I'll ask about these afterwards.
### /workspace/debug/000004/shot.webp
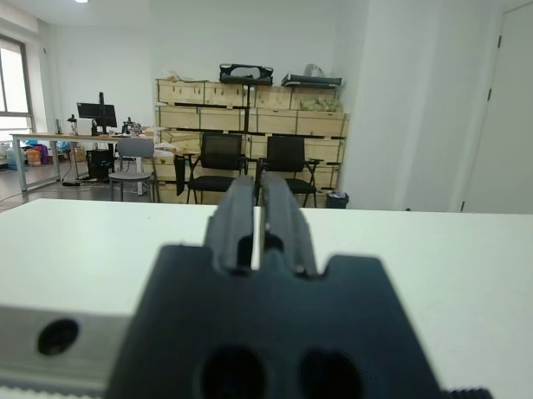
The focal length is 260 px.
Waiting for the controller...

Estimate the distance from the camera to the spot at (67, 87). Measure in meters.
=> The depth is 3.80m.
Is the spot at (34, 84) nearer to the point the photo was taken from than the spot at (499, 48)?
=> no
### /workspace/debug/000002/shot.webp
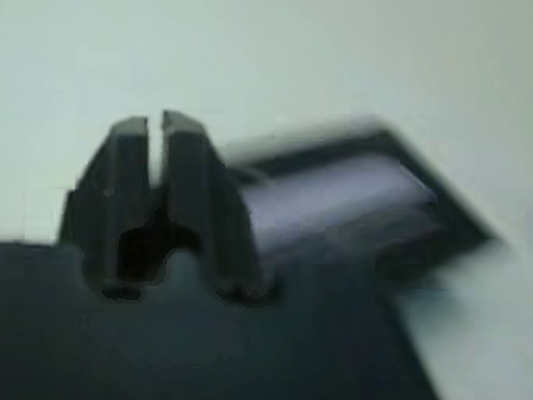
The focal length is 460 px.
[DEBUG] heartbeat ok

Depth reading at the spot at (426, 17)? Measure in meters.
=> Depth: 0.32m.
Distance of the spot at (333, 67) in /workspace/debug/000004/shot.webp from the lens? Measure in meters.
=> That's 3.01m.
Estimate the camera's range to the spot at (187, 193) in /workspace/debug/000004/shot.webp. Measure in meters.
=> I'd estimate 2.62m.
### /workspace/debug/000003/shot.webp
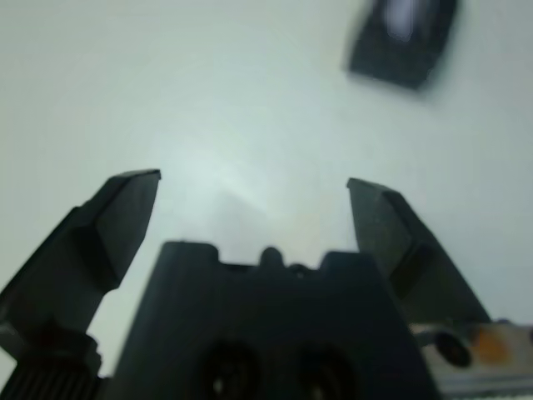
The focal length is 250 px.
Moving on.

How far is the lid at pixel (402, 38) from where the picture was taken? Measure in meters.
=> The lid at pixel (402, 38) sits about 0.14m away.
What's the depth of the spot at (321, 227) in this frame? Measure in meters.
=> About 0.14m from the camera.
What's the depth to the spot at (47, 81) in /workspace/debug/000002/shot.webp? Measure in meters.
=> It's about 0.16m away.
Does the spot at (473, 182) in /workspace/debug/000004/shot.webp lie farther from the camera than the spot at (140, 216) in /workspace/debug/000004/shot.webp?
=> yes
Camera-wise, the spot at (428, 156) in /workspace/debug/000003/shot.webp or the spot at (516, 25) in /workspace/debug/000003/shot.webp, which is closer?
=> Pretty sure it's the spot at (428, 156) in /workspace/debug/000003/shot.webp.
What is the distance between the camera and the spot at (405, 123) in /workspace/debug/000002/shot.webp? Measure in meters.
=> The camera is 0.23m from the spot at (405, 123) in /workspace/debug/000002/shot.webp.
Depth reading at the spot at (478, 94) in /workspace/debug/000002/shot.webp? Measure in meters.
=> Maybe 0.28m.
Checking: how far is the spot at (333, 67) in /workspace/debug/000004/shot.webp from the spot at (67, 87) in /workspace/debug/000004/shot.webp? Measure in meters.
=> It comes to 3.94m.
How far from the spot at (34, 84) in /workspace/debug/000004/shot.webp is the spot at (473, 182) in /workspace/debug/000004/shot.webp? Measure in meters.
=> roughly 6.09m
